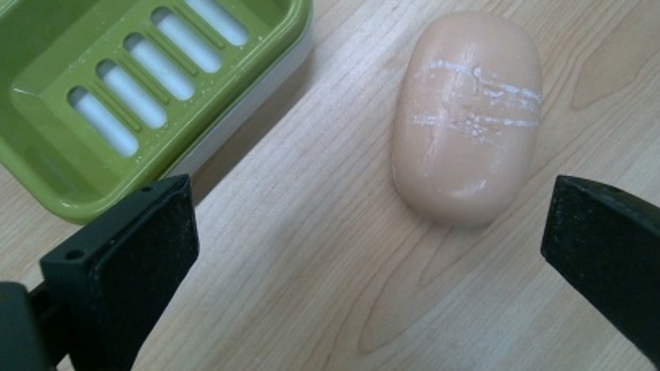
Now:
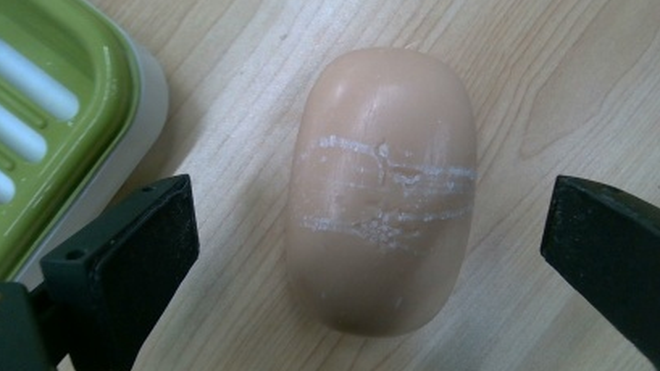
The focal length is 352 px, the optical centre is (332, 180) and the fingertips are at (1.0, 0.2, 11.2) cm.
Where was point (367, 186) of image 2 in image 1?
[464, 95]
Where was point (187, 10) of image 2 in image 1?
out of view
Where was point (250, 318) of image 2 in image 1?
[351, 213]
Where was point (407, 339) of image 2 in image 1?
[479, 242]
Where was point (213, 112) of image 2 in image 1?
[338, 55]
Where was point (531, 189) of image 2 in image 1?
[579, 134]
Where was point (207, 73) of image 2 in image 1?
[336, 27]
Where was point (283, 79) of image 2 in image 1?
[392, 37]
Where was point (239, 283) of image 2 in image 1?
[345, 184]
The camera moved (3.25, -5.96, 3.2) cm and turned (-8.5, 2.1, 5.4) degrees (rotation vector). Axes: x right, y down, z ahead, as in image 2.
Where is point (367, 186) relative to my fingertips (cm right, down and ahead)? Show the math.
Same point in image 1: (464, 95)
Lens distortion: small
With the camera's turn undone = (464, 95) rotated by (8.5, -2.1, -5.4) degrees = (444, 27)
Parallax in y = 27 - 186 = -159 px
Pixels from centre = 27 - 180 = -153 px
Depth = (focal length · move down - pixels from centre · move ahead) / parallax = (352 · (-5.96) - (-153) · 3.2) / (-159) = (-2097.92 - (-489.6)) / (-159) = -1608.32 / (-159) = 10.1 cm
Right of the camera = (x - centre x) · depth / focal length = (367 - 332) · 10.1 / 352 = 1.0 cm
Down from the camera = (y - centre y) · depth / focal length = (186 - 180) · 10.1 / 352 = 0.2 cm
From the fingertips = (right, down, depth) - fingertips = (1.0, 0.2, 10.1) - (1.0, 0.2, 11.2) = (0.0, 0.0, -1.1) cm
Is that point where the fingertips would close? yes
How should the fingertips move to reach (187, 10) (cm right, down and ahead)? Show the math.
Same point in image 1: out of view, so can't triangulate
Depth ≈ 12.3 cm
Right of the camera = (x - centre x) · depth / focal length = (187 - 332) · 12.3 / 352 = -5.1 cm
Down from the camera = (y - centre y) · depth / focal length = (10 - 180) · 12.3 / 352 = -5.9 cm
From the fingertips = (right, down, depth) - fingertips = (-5.1, -5.9, 12.3) - (1.0, 0.2, 11.2) = (-6.1, -6.1, 1.1) cm
Is that point where the fingertips would close? no
